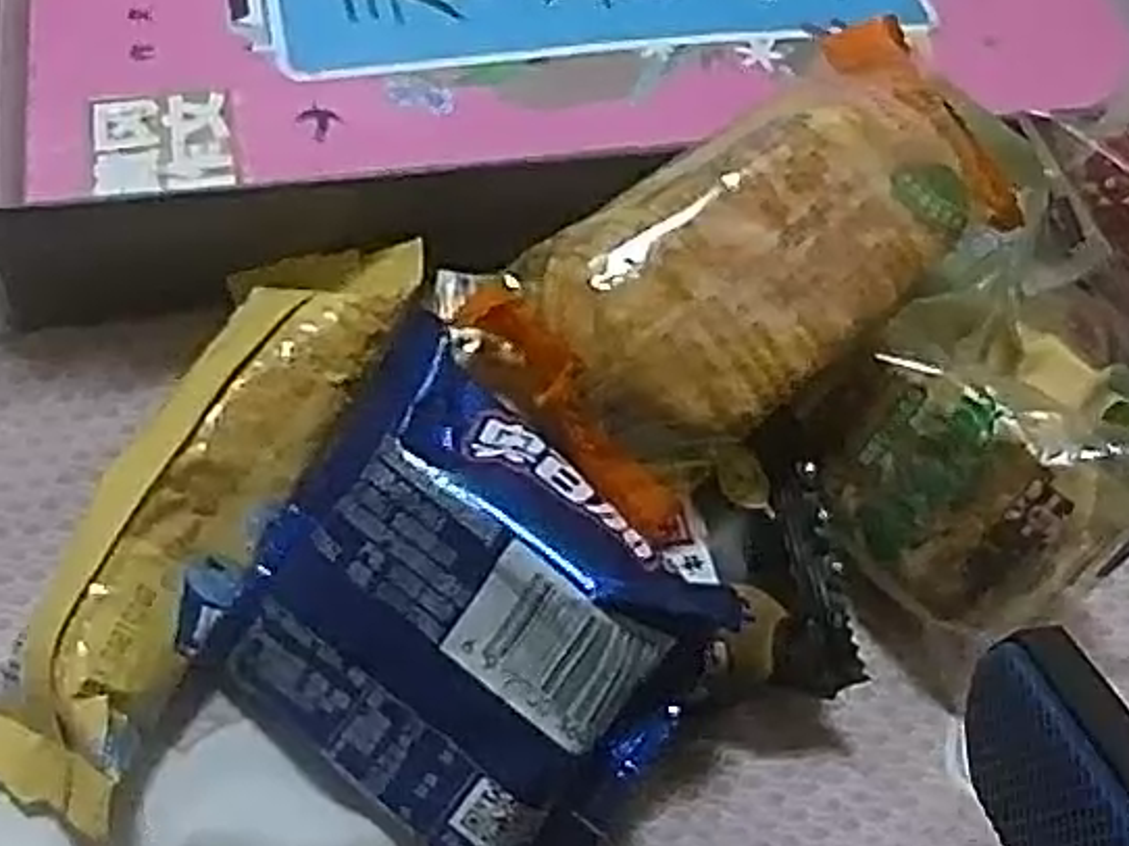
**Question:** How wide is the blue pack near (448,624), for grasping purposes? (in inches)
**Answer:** Maybe 2.7 in.

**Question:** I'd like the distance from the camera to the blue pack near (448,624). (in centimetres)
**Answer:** I'd estimate 18.3 cm.

